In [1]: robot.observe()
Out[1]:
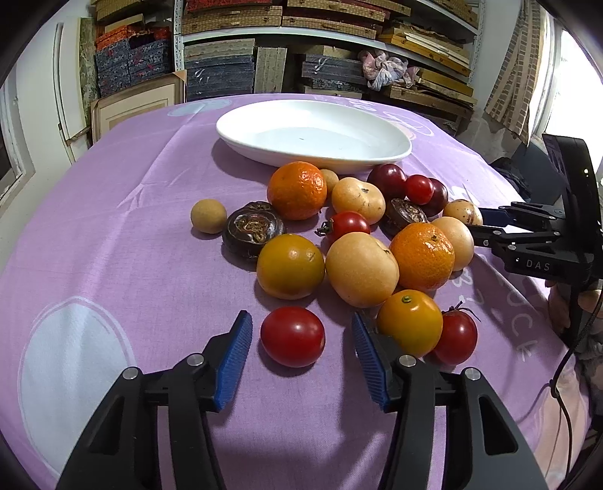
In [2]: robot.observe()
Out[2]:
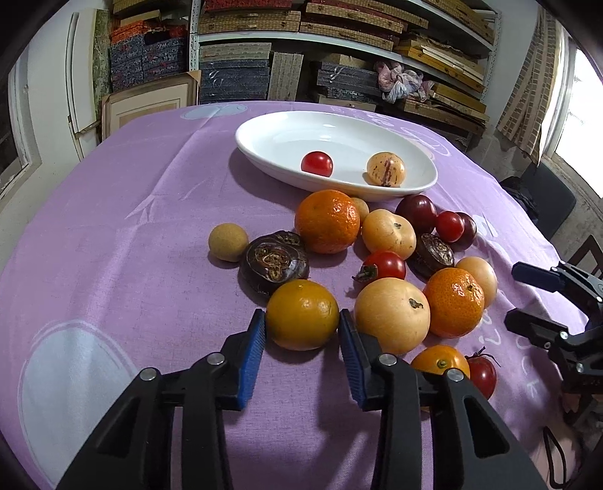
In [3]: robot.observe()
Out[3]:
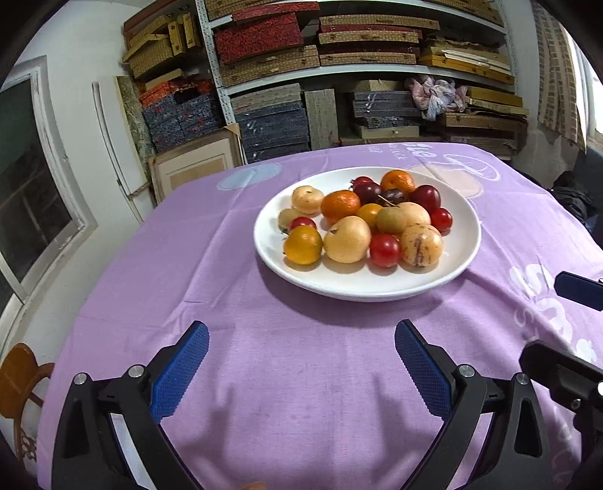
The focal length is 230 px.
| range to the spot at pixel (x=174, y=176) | 1.207 meters. |
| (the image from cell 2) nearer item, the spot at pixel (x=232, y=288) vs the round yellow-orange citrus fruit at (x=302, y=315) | The round yellow-orange citrus fruit at (x=302, y=315). |
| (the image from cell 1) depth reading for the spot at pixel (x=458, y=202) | 0.182 meters. |
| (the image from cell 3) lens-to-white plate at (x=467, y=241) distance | 0.189 meters. |
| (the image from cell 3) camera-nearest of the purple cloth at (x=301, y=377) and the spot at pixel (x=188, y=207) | The purple cloth at (x=301, y=377). |
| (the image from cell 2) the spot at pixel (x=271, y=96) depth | 1.084 meters. |
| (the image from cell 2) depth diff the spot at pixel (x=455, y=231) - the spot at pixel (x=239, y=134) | -0.073 meters. |
